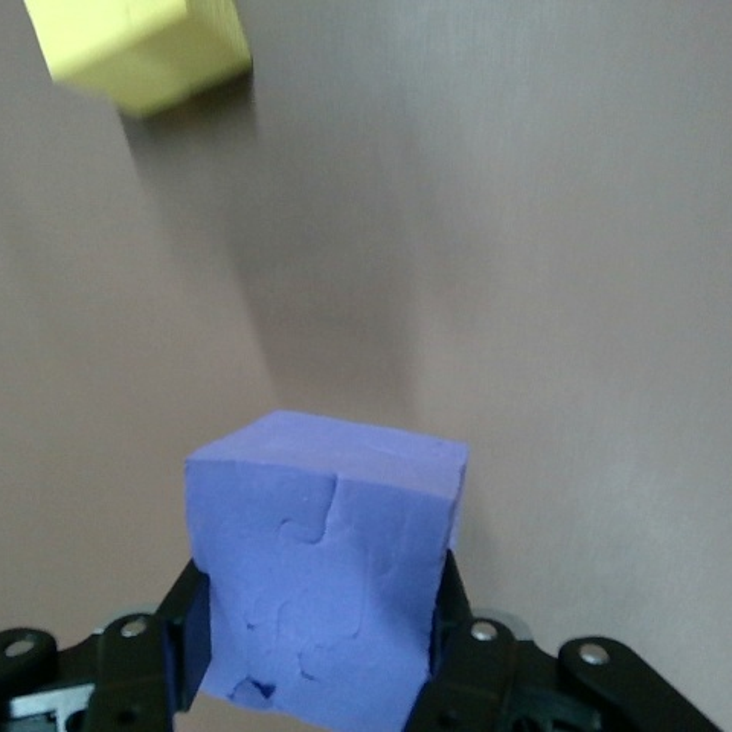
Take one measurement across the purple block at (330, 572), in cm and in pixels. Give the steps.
Real size ≈ 5.8 cm
Edge pixels: (193, 549), (434, 591)
Apparent size = √((434 − 193)² + (591 − 549)²) = 245 px
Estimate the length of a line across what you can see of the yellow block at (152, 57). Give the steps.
Real size ≈ 8.1 cm
Edge pixels: (46, 57), (250, 57)
Apparent size = 250 − 46 = 204 px
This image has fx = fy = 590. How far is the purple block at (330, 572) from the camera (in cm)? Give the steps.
Depth = focal length × real size ÷ apparent size = 590 × 5.8 ÷ 245 = 14.0 cm
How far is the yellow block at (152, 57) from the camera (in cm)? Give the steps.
Depth = focal length × real size ÷ apparent size = 590 × 8.1 ÷ 204 = 23.4 cm
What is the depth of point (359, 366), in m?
0.278
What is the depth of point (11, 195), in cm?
30.2
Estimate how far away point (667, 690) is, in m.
0.098
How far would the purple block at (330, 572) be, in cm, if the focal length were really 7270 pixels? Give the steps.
Depth = focal length × real size ÷ apparent size = 7270 × 5.8 ÷ 245 = 172.1 cm
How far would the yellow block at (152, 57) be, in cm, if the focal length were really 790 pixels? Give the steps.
Depth = focal length × real size ÷ apparent size = 790 × 8.1 ÷ 204 = 31.4 cm
